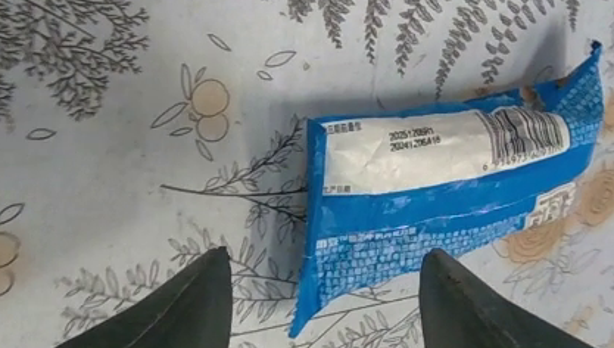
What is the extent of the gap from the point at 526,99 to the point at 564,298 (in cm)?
11.4

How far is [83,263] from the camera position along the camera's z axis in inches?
6.22

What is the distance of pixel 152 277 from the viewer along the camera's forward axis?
0.556 feet

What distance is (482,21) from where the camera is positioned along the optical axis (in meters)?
0.20

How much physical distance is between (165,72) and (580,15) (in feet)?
0.52

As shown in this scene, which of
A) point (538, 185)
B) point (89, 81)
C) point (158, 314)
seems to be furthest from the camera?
point (538, 185)

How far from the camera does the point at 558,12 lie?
22.3cm

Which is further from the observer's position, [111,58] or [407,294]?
[407,294]

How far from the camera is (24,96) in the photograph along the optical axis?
0.14 metres

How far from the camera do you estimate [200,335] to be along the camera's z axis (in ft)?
0.36

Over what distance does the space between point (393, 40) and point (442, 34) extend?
0.02 metres

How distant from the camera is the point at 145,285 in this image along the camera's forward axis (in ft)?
0.55

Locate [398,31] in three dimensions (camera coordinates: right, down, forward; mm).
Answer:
(27, -42, 188)

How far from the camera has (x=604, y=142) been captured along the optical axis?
10.31 inches

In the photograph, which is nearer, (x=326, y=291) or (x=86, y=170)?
(x=86, y=170)

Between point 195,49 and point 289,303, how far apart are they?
0.08 m

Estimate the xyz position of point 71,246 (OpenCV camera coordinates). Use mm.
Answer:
(-57, 18, 155)

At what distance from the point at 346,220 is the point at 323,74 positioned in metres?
0.04

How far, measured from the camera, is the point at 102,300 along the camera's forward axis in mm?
164

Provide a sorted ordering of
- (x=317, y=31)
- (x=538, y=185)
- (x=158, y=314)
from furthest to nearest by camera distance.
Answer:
1. (x=538, y=185)
2. (x=317, y=31)
3. (x=158, y=314)

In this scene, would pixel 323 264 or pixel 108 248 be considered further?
pixel 323 264

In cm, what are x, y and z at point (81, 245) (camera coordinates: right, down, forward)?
(-5.5, 1.7, 15.7)
